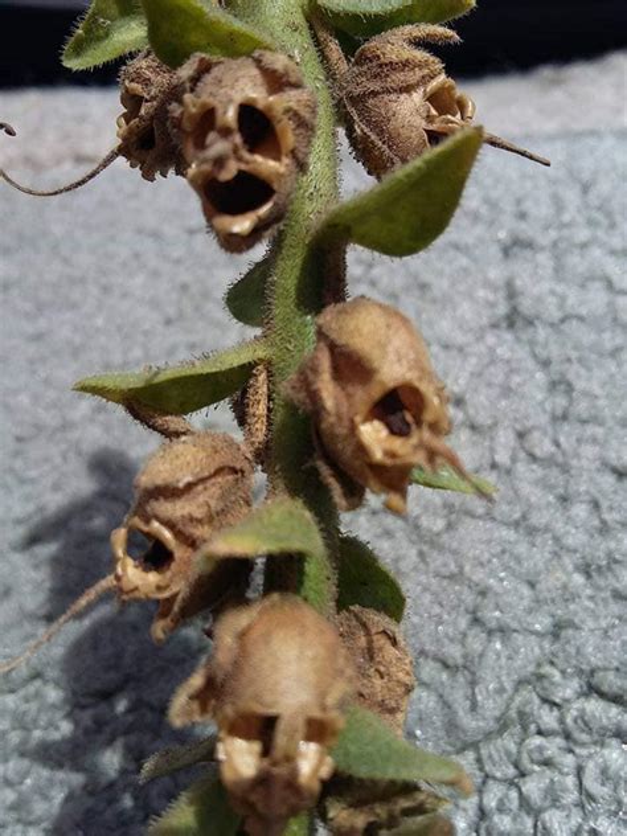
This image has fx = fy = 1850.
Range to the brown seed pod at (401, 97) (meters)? I'd say 0.126 m.
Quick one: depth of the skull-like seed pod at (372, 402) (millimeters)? Looks like 107 mm.
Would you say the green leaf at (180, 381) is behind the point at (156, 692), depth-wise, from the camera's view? No.
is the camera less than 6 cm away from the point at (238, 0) No.
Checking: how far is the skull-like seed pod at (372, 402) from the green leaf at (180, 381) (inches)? Around 0.7 in.
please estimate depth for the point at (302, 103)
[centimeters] Approximately 11.3 cm.
